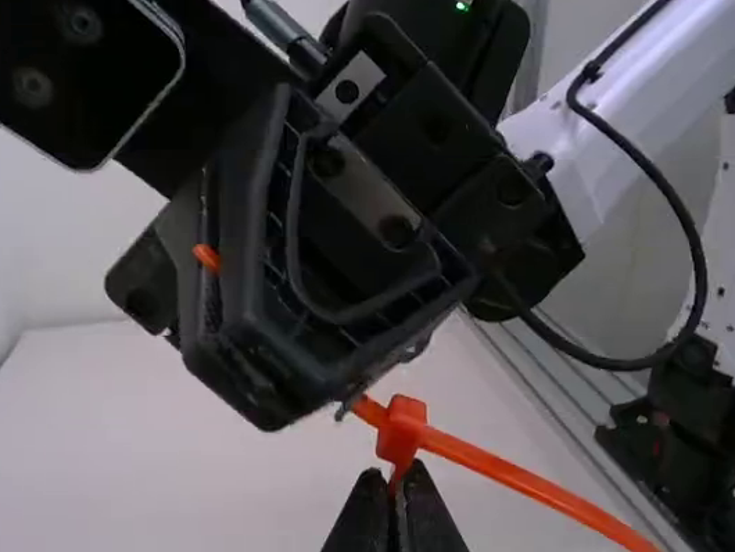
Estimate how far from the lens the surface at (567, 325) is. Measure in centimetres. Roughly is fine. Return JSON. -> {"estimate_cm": 79}
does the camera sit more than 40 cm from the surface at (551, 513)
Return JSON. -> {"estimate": true}
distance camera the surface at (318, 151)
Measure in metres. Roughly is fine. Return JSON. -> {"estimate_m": 0.12}
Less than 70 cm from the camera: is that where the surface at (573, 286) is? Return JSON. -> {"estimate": false}
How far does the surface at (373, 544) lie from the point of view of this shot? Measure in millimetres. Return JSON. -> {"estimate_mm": 65}
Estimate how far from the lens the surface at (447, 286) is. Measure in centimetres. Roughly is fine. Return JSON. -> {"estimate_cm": 13}
